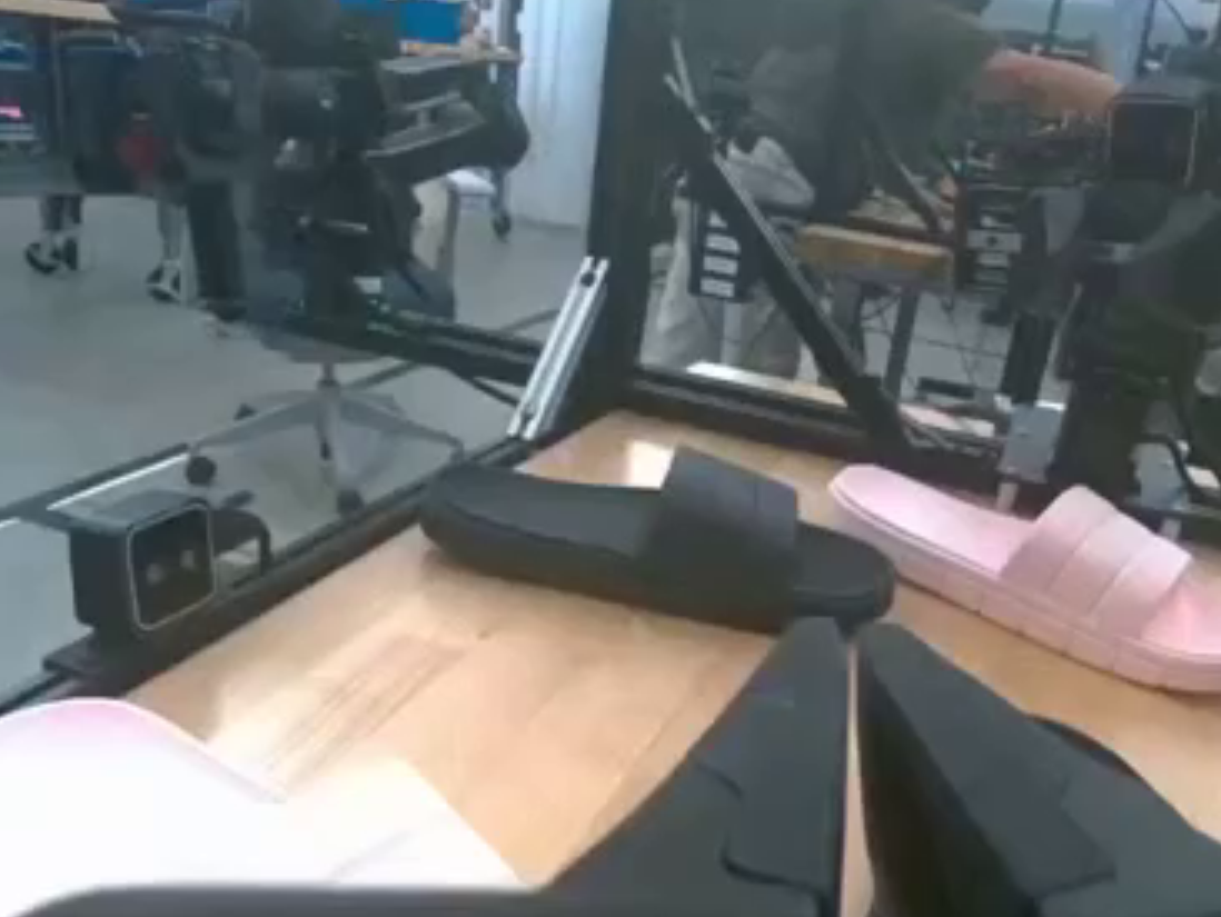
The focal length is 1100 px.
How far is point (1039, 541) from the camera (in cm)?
53.9
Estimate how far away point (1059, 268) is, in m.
0.55
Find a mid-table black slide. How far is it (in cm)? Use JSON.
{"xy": [698, 551], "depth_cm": 50.4}
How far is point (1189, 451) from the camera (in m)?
0.77
